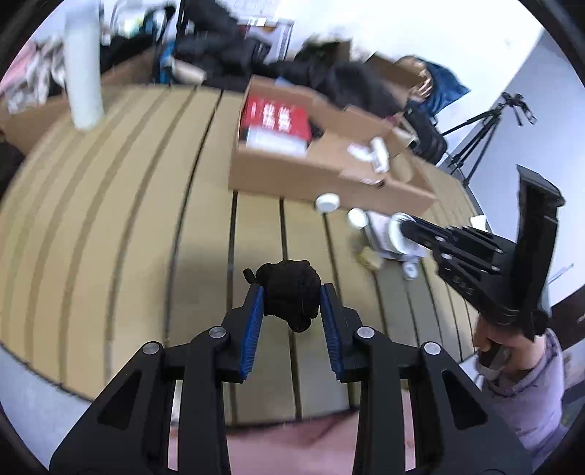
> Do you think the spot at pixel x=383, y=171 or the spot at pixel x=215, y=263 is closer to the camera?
It looks like the spot at pixel x=215, y=263 is nearer.
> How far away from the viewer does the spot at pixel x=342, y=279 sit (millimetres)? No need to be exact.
The depth is 253 mm.
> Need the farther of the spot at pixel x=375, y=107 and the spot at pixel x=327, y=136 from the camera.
The spot at pixel x=375, y=107 lies farther out.
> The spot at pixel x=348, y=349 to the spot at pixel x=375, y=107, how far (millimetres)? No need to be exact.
They're about 570 mm apart.
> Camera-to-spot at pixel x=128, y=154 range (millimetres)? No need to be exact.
Close to 239 mm.
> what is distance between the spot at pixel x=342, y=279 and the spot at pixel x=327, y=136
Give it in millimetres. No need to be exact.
That's roughly 286 mm.
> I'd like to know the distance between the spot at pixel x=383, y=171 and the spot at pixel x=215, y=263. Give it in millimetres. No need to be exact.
About 346 mm apart.
